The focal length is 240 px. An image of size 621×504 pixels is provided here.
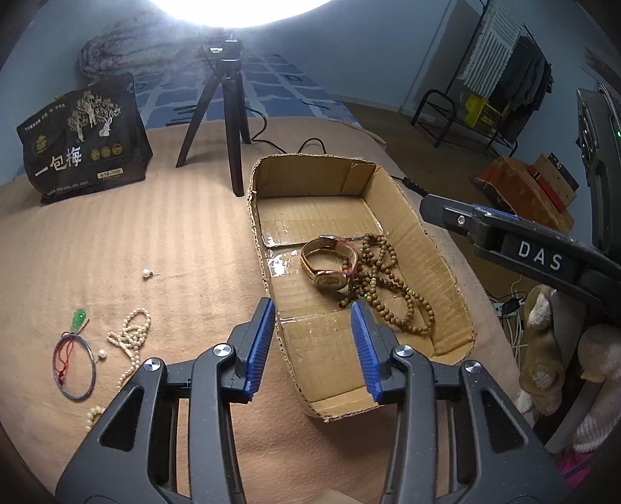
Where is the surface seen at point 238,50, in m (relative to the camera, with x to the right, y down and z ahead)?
(-0.086, -0.231, 0.205)

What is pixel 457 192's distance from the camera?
1171mm

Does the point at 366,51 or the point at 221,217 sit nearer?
the point at 221,217

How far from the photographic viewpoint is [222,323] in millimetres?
201

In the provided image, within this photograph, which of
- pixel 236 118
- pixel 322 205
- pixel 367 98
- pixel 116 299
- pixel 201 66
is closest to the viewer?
pixel 116 299

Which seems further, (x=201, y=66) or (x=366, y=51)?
(x=366, y=51)

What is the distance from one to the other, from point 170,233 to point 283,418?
22.7 centimetres

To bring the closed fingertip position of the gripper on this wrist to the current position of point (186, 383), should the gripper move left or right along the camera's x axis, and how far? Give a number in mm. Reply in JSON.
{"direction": "left", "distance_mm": 43}

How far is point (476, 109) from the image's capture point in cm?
139.4

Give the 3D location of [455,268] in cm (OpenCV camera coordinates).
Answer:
(22.0, 3.7, 31.7)

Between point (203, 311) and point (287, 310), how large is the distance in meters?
0.08

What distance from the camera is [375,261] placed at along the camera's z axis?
0.26 metres

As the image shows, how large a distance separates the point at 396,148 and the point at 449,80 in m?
1.23

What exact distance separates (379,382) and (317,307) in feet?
0.53

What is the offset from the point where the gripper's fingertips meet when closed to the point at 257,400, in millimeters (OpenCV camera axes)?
(-45, 97, 37)

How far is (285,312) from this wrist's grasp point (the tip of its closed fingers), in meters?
0.10

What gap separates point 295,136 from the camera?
41.9cm

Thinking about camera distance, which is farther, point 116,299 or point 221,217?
point 221,217

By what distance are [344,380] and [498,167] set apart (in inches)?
63.10

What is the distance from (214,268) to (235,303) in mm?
45

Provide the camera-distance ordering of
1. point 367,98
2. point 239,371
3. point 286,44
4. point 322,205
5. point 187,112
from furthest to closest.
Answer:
point 367,98 → point 286,44 → point 187,112 → point 322,205 → point 239,371

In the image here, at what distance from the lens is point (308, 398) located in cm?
17.4

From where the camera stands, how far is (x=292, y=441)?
0.15 metres

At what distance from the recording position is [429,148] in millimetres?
1440

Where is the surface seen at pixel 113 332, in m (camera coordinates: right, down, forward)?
(-0.191, 0.085, 0.161)

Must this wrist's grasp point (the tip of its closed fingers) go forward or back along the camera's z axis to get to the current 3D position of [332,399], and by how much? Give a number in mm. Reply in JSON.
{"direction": "forward", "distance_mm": 43}

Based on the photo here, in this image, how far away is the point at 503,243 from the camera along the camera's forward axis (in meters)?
0.08
